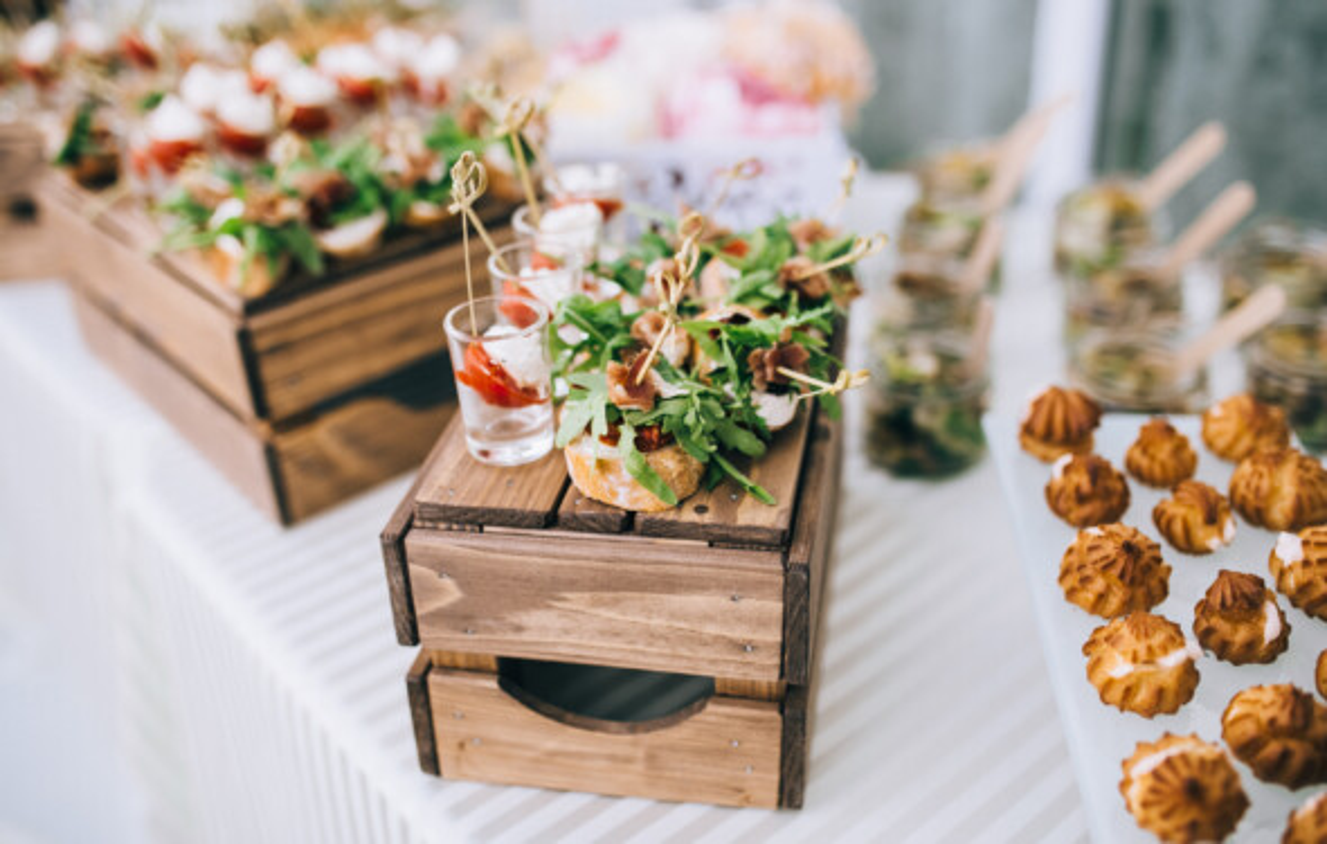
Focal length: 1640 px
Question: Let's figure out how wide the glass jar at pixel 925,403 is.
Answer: About 61 mm.

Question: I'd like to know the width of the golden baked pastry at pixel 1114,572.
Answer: Just about 42 mm.

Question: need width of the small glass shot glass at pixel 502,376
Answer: My estimate is 36 mm.

